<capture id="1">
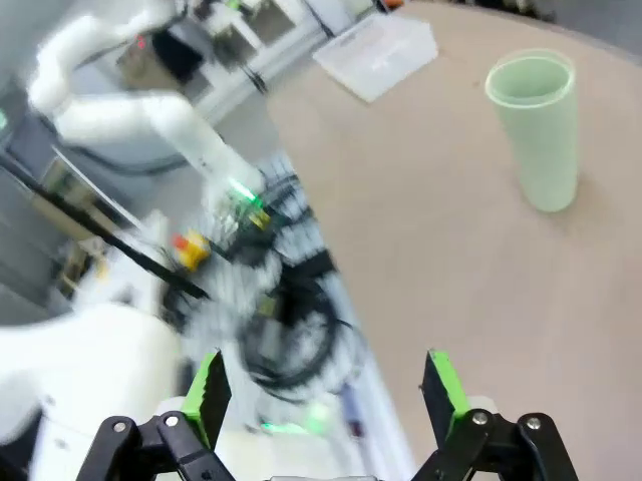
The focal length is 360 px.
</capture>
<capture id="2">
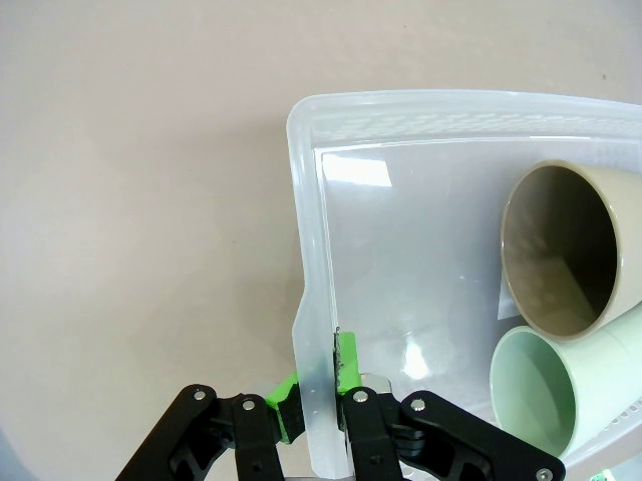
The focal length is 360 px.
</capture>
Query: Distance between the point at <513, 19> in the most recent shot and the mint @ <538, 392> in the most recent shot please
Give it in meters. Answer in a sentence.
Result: It comes to 0.23 m.
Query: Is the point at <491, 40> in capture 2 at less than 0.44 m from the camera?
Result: yes
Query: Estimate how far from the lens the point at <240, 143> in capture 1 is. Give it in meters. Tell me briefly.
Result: Close to 3.22 m.
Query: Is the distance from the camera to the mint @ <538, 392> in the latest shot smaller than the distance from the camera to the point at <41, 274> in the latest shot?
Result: yes
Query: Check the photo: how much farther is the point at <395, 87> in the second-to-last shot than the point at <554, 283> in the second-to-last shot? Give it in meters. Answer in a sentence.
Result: I'd say 0.36 m.
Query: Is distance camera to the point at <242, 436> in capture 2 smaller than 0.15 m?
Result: yes
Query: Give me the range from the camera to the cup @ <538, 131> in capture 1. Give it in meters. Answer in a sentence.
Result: It's roughly 0.27 m from the lens.
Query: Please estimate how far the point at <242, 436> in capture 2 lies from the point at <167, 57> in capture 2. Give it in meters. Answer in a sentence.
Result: I get 0.22 m.
